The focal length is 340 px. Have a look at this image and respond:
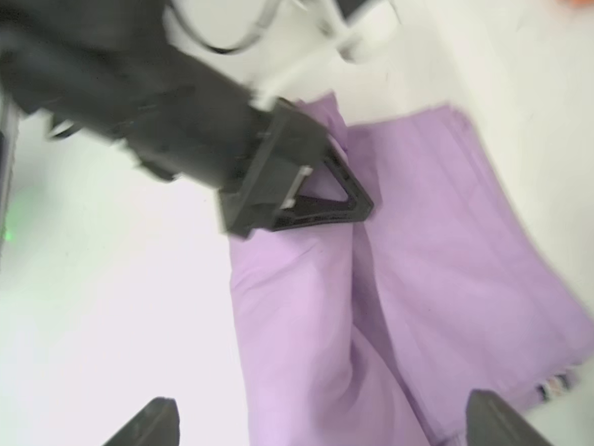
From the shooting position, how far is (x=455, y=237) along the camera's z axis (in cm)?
26.4

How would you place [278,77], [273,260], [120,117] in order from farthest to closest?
[273,260] → [278,77] → [120,117]

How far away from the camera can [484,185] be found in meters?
0.278

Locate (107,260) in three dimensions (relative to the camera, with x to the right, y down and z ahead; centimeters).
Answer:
(-16.3, 3.0, 28.7)

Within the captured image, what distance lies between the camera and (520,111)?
30.2cm

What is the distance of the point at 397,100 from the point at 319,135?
0.178 meters

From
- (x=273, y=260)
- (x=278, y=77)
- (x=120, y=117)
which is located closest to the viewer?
(x=120, y=117)

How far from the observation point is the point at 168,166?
17.4 centimetres

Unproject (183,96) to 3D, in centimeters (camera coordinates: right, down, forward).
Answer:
(-5.2, -5.5, 15.2)

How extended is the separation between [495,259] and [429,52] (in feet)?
0.640

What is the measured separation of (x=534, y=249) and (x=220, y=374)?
247 mm

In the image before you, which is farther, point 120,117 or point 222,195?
point 222,195

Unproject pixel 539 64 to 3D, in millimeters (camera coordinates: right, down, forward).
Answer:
(226, -139, 318)

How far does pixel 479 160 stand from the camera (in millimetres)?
286

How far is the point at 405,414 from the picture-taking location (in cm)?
21.2

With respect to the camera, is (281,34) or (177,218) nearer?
(281,34)

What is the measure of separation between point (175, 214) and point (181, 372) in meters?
0.120

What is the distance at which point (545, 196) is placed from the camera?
0.897ft

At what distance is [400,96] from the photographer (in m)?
0.313

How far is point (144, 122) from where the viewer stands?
0.496 feet

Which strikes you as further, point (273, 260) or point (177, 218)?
point (177, 218)

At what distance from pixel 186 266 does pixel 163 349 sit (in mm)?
60

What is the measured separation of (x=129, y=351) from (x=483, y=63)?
0.388 meters
